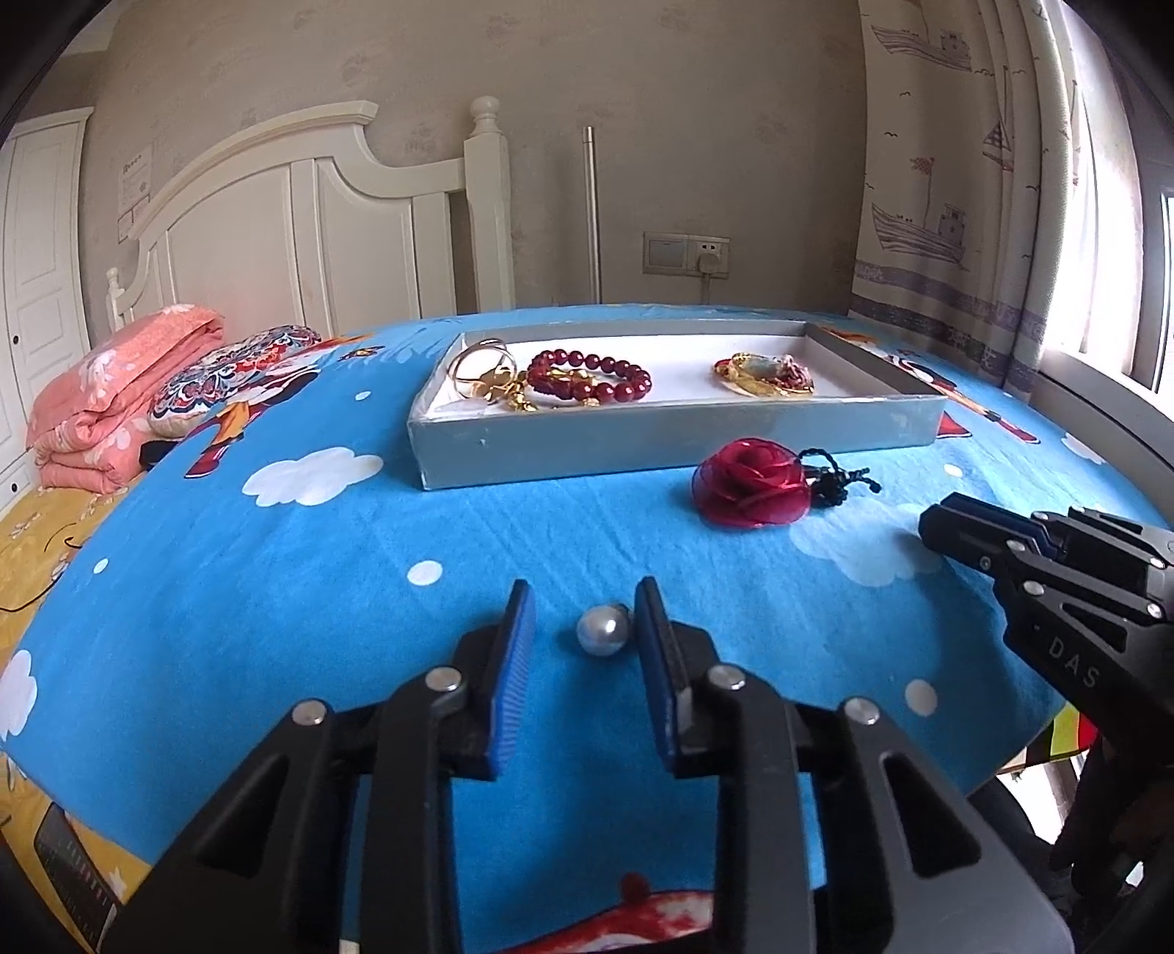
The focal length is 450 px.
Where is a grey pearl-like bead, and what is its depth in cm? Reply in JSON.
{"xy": [605, 627], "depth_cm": 11.5}
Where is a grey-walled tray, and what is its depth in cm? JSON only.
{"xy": [874, 405], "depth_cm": 19.6}
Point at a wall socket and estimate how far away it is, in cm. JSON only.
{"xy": [670, 253], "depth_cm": 81.9}
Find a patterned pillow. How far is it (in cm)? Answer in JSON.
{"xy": [226, 369], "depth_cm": 53.7}
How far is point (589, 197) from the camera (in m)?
0.699
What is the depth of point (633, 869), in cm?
6.7
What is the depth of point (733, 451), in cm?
17.0
